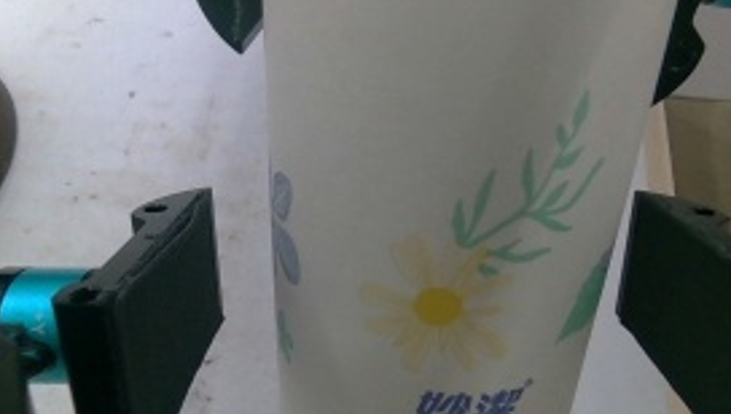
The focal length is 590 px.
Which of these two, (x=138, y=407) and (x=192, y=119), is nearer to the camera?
(x=138, y=407)

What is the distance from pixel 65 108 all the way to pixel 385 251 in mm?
205

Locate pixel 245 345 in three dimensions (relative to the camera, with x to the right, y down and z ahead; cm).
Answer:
(-3.9, 4.5, 18.8)

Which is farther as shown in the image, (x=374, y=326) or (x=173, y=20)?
(x=173, y=20)

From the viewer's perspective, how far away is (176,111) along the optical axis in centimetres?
22.9

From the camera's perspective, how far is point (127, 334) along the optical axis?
7.2 cm

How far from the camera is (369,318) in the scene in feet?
0.248

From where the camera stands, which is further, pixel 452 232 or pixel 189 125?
pixel 189 125

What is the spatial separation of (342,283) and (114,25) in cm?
22.0

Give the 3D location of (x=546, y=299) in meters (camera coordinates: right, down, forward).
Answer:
(0.023, 0.012, 0.075)

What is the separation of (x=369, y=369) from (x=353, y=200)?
25 millimetres

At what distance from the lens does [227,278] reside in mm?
198

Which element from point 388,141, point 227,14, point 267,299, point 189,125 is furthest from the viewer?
point 189,125

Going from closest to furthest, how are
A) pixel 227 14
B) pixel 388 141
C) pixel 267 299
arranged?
pixel 388 141
pixel 227 14
pixel 267 299

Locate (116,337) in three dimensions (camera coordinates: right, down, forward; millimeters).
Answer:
(-30, 16, 70)

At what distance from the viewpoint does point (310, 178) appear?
73 mm

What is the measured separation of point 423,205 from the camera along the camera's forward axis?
0.222ft

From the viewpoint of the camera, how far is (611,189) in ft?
0.241

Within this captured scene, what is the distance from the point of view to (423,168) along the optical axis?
0.067m

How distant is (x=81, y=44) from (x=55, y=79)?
0.019 metres

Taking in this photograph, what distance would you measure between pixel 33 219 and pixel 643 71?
208mm

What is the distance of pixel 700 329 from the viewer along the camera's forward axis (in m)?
0.080

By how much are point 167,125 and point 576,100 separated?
0.190 m
